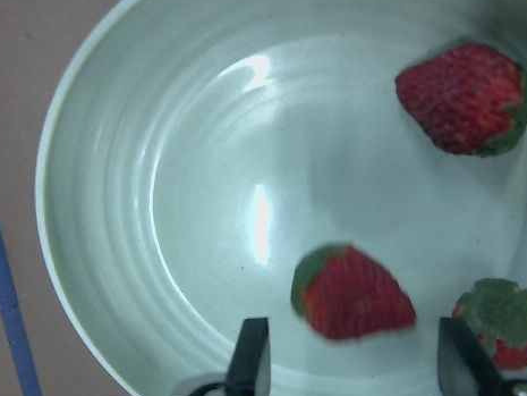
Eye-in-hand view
Taken left-right from the claw, the plate seen at (229,133) is located 4.1 centimeters left.
The gripper's vertical error to the plate seen at (229,133), expressed in its own frame, is 6.2 centimeters up.
The plate seen at (229,133) lies ahead of the gripper tips, along the gripper axis, by 2.9 centimeters.
